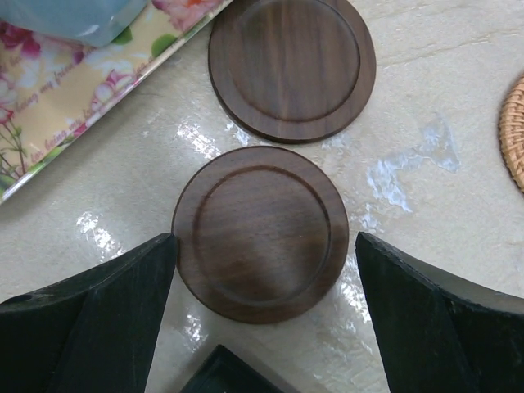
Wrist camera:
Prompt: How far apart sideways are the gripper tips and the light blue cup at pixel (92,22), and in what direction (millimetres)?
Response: 76 mm left, more or less.

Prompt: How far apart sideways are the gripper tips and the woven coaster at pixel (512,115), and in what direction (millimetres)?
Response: 138 mm right, more or less.

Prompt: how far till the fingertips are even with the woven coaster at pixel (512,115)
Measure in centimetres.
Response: 7.0 cm from the fingertips.

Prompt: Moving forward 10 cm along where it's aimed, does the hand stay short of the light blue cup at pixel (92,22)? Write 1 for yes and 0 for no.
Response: 0

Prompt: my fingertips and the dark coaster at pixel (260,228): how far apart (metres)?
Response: The gap is 0.015 m.

